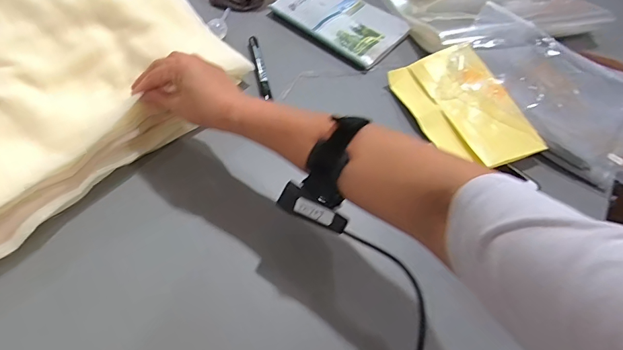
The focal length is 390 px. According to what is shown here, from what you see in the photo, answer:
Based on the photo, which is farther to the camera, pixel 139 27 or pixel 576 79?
pixel 576 79

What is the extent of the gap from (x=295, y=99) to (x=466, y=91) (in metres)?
0.237

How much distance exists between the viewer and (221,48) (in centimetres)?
56.3

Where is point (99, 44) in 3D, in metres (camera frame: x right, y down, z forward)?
(-0.274, -0.169, 0.474)

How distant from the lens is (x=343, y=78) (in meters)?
0.610

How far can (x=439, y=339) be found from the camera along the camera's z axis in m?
0.423

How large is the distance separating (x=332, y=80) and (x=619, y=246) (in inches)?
16.66

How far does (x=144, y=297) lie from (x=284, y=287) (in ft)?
0.487

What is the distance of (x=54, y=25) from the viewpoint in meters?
0.470

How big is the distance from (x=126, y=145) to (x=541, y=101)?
0.575m

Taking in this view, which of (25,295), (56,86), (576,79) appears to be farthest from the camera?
(576,79)

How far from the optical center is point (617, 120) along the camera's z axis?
0.622 meters

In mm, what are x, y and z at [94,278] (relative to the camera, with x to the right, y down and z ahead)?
(-226, 108, 382)

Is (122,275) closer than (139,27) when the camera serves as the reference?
Yes

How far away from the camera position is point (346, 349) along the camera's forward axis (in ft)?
1.350

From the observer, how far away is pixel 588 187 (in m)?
0.584

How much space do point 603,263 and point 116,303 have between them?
394mm

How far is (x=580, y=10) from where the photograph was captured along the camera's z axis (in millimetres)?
773

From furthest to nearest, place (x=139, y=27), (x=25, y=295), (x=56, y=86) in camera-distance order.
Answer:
(x=139, y=27)
(x=56, y=86)
(x=25, y=295)

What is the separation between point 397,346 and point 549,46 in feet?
1.717

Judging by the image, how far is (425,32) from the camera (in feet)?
2.200

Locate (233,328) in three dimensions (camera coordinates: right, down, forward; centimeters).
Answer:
(-8.5, 16.5, 41.4)

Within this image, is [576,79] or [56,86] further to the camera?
[576,79]
